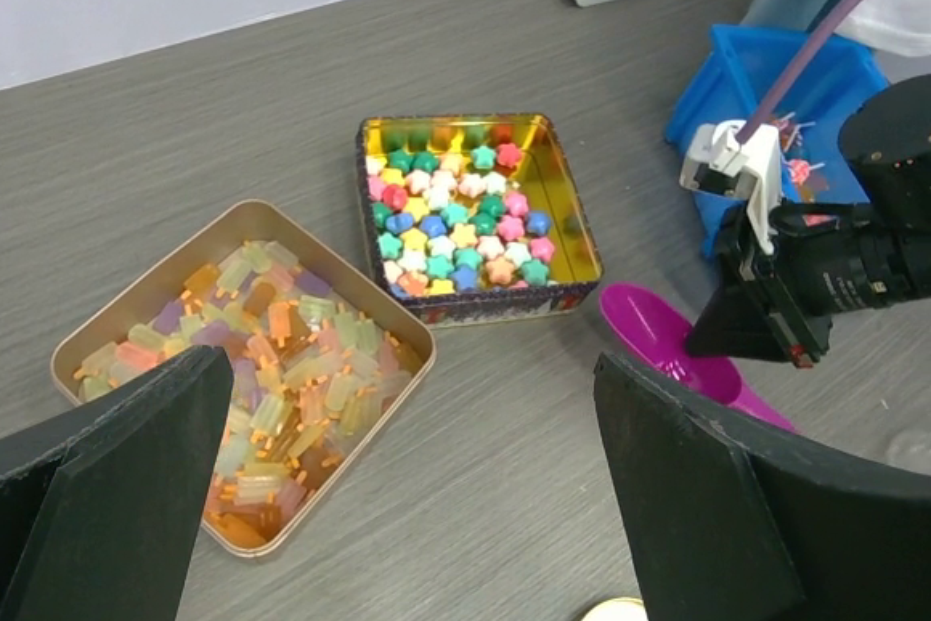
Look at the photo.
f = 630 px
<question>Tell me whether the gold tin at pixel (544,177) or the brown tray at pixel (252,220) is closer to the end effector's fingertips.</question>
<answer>brown tray</answer>
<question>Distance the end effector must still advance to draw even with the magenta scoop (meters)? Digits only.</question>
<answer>0.205</answer>
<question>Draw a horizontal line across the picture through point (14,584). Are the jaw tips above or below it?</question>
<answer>above</answer>
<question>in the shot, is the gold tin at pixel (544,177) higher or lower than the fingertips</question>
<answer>higher</answer>
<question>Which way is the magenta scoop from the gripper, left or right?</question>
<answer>right</answer>
